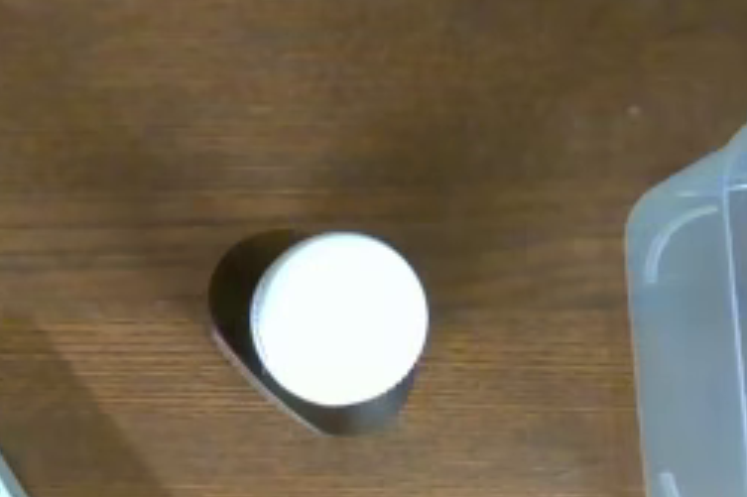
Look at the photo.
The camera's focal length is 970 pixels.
[request] To grasp the white cap, what opening width is needed? No need to be exact. Tell me briefly.
[reply] Around 3cm across.
[request] Along the viewing direction, how far away is the white cap? No need to be exact. Answer in a sentence.
[reply] The white cap sits about 16cm away.
